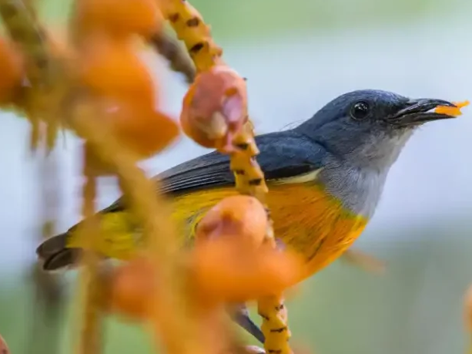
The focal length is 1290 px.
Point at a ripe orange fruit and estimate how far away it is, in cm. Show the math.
Pixel: (241, 270)
Edges: (189, 269), (303, 271)
Size in the image = √((303 - 189)² + (271 - 269)²) = 114 px
Actual size ≈ 2.0 cm
Depth = focal length × actual size / size in the image = 1290 × 2.0 / 114 = 22.6 cm
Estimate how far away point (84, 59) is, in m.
0.229
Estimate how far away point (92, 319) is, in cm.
24.2
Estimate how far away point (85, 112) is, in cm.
23.0
